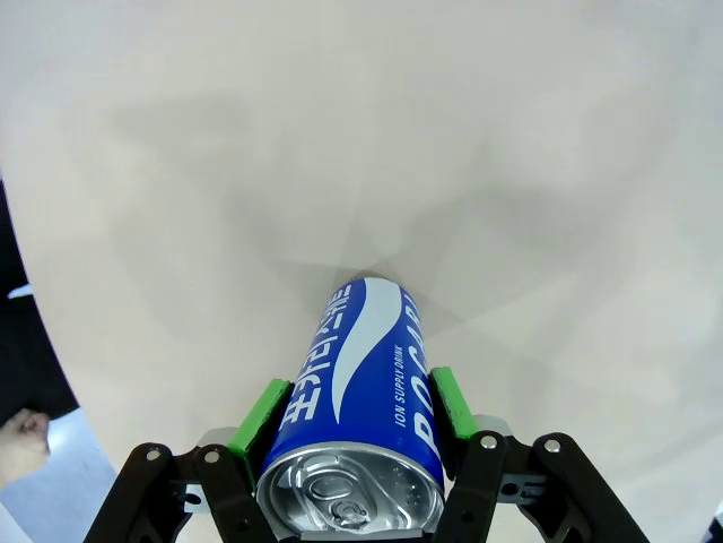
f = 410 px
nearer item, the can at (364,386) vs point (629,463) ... The can at (364,386).
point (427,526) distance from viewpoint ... 99 millimetres.
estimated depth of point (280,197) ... 210 millimetres.
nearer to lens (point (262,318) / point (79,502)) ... Point (262,318).
